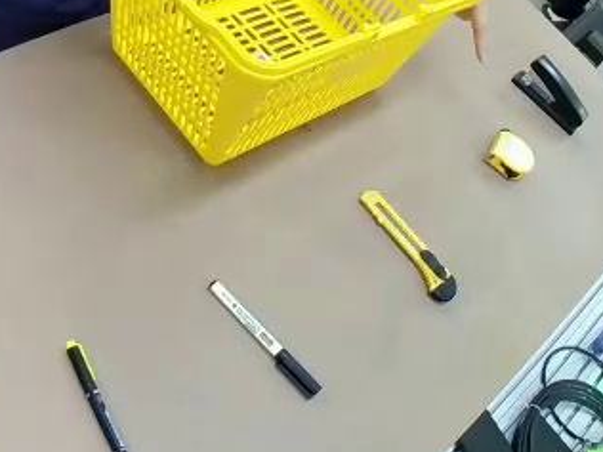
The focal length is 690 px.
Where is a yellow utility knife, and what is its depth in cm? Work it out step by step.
Pixel: (441, 285)
Endpoints: (372, 191), (449, 298)
Size in pixels = sqrt((449 - 372)^2 + (298 - 191)^2) = 132 px
Physical size: about 14.1 cm
Depth = focal length * physical size / size in pixels = 690 * 14.1 / 132 = 73.7 cm
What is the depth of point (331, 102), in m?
0.74
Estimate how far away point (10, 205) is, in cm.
57.8
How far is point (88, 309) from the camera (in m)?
0.56
